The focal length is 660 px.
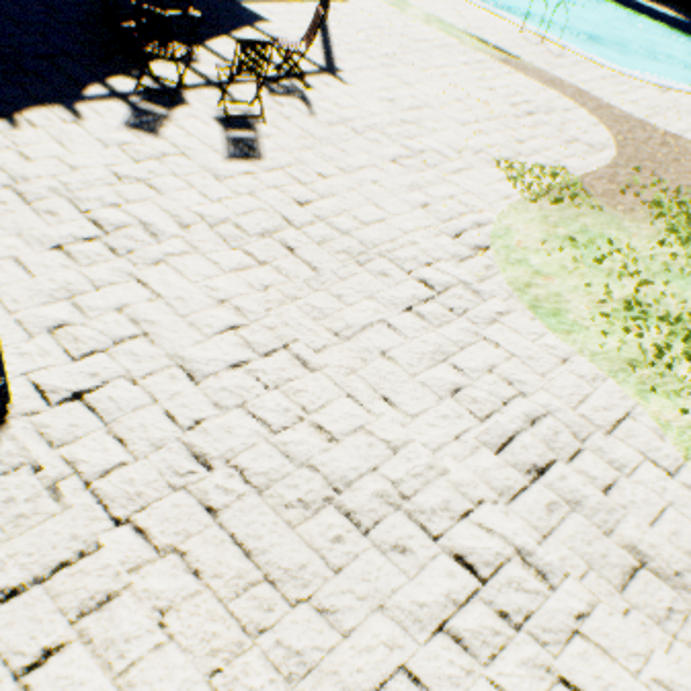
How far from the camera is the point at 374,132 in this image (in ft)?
34.0

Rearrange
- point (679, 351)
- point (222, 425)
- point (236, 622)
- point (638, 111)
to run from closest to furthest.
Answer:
1. point (236, 622)
2. point (222, 425)
3. point (679, 351)
4. point (638, 111)

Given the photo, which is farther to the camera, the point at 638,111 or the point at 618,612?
the point at 638,111

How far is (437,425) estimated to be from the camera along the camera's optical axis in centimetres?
575

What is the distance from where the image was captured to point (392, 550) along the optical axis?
15.3 feet

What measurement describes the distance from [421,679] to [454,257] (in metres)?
5.18

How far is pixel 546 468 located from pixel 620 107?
1128cm

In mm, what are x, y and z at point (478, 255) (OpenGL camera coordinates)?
(1665, 1096, -8168)

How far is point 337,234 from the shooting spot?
785 centimetres

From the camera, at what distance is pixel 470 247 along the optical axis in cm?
828

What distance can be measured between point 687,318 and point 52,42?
32.2ft

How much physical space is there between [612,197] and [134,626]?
31.0 feet

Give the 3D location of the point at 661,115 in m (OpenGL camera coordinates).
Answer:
(6.87, 4.94, -14.38)

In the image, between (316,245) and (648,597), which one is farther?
(316,245)

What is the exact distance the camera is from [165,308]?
621 centimetres

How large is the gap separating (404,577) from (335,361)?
2.23m

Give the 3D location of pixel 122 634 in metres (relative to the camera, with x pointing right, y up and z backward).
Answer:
(-1.33, -1.74, -3.86)

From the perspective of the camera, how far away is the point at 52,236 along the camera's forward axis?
6685 mm

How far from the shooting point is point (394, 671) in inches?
157

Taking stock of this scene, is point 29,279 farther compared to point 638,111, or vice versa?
point 638,111

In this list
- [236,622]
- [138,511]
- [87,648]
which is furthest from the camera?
[138,511]

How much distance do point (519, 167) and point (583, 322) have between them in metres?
3.74

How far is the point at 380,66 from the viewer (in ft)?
41.8
